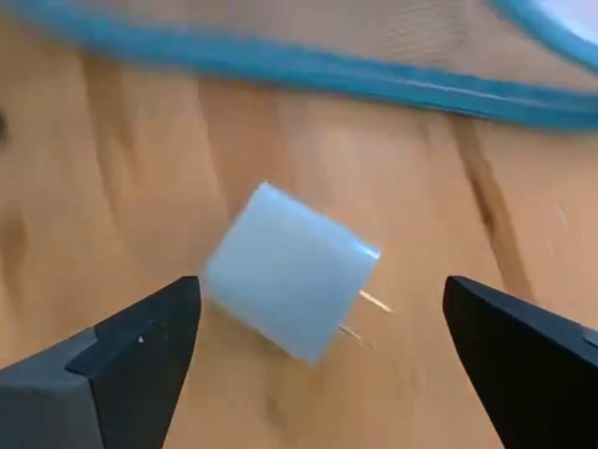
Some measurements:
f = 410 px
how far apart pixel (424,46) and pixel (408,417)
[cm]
Just about 13.7cm.
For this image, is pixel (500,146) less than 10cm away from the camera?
Nope
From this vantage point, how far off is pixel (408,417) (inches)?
Maybe 5.4in.
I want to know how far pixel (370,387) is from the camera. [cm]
Depth: 13.8cm.
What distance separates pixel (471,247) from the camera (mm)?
Depth: 146mm.
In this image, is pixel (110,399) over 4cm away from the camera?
Yep
